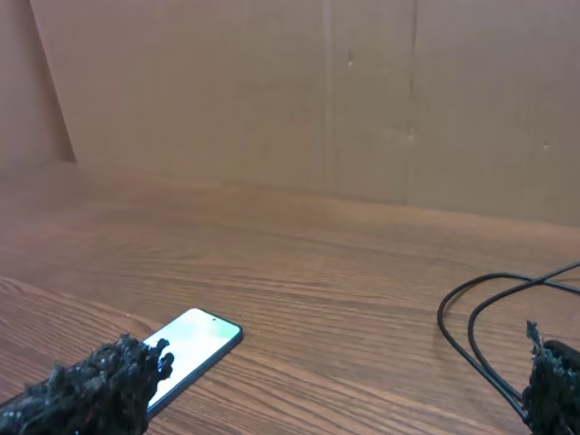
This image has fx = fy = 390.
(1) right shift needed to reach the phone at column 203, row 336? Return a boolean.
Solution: False
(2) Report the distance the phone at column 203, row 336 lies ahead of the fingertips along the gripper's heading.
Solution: 21.3 centimeters along the approach axis.
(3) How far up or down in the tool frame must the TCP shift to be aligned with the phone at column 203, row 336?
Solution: The gripper should go 18.4 centimeters down.
